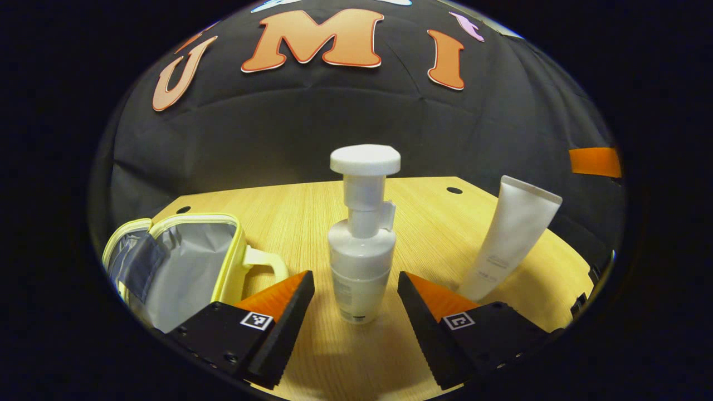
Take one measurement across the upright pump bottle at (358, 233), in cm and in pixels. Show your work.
True size ~ 4.3 cm
Opposite edges: (328, 232), (395, 235)
Size in the image = sqrt((395 - 328)**2 + (235 - 232)**2) = 67 px
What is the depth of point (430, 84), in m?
0.380
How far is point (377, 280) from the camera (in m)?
0.108
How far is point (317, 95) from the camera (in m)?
0.366
